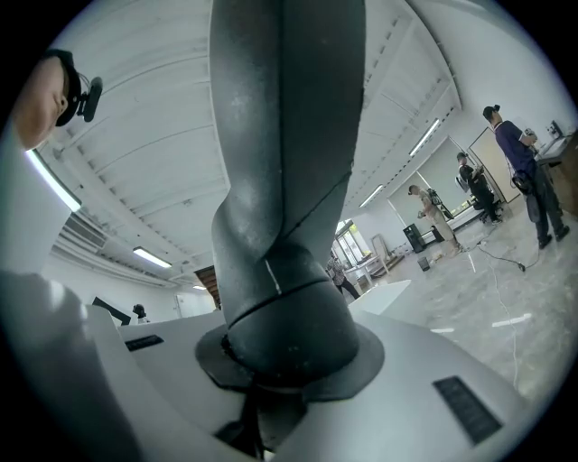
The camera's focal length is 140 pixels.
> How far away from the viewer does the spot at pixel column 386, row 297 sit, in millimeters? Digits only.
1271
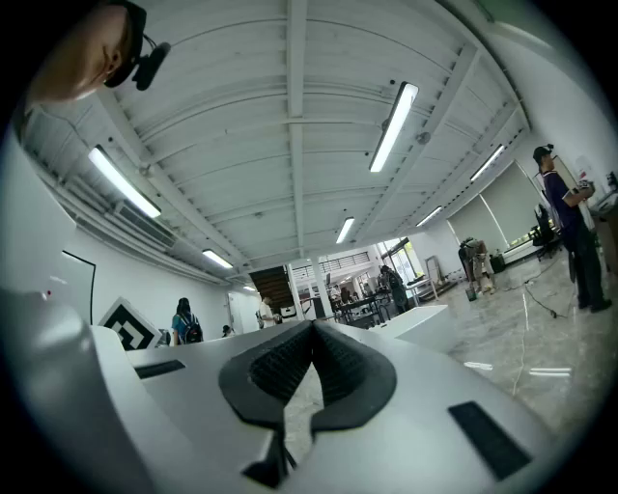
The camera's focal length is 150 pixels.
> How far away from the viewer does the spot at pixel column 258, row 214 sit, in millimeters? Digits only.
2564
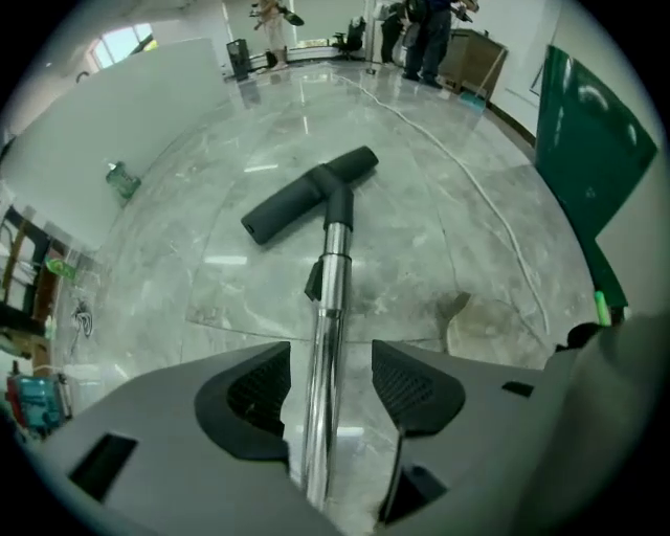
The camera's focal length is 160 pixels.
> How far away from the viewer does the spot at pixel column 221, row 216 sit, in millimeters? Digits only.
259
